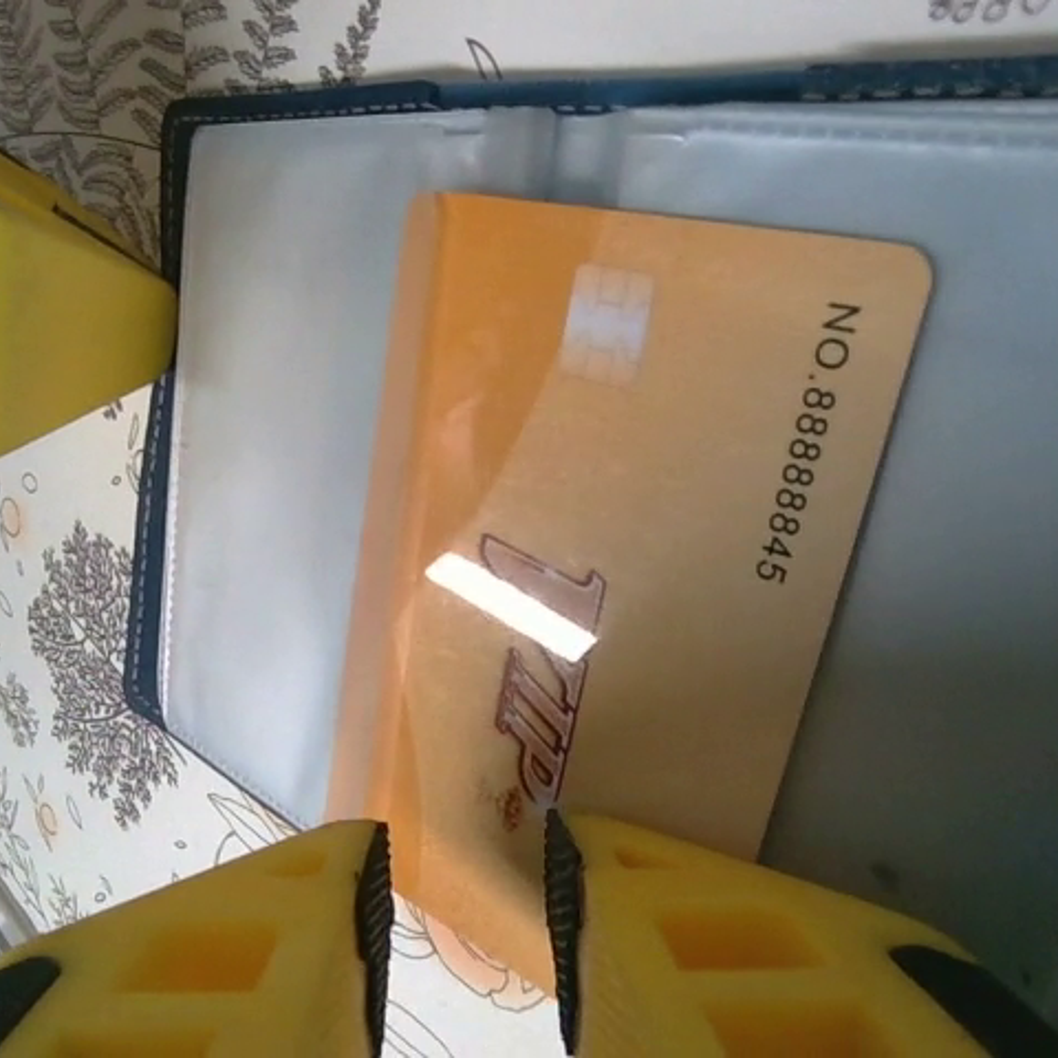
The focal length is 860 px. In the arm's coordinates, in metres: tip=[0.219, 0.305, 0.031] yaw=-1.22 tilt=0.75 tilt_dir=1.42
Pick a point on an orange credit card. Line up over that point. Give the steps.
Orange credit card: at (629, 505)
Going straight down, the gripper lands at: (539, 812)
Offset right in the image ≈ 0.012 m
Offset up in the image ≈ 0.037 m
Image right, in the arm's axes = (cos(yaw), sin(yaw)) = (cos(-1.22), sin(-1.22)) = (0.344, -0.939)
Image up, in the arm's axes = (-sin(yaw), cos(yaw)) = (0.939, 0.344)
Move = offset right × image right + offset up × image up = 0.012 × (0.344, -0.939) + 0.037 × (0.939, 0.344) = (0.039, 0.001) m
New position = tip + move = (0.219, 0.305) + (0.039, 0.001) = (0.258, 0.306) m
Length of the move = √(0.039² + 0.001²) = 0.039 m
Lined up to begin with (within 0.02 m)? 0.039 ≥ 0.02, so no
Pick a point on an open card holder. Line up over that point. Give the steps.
Open card holder: at (298, 309)
Going straight down, the gripper lands at: (539, 812)
Offset right in the image ≈ -0.044 m
Offset up in the image ≈ 0.064 m
Image right, in the arm's axes = (cos(yaw), sin(yaw)) = (cos(-1.22), sin(-1.22)) = (0.344, -0.939)
Image up, in the arm's axes = (-sin(yaw), cos(yaw)) = (0.939, 0.344)
Move = offset right × image right + offset up × image up = -0.044 × (0.344, -0.939) + 0.064 × (0.939, 0.344) = (0.045, 0.063) m
New position = tip + move = (0.219, 0.305) + (0.045, 0.063) = (0.264, 0.368) m
Length of the move = √(0.045² + 0.063²) = 0.077 m
Lined up to begin with (within 0.02 m)? 0.077 ≥ 0.02, so no
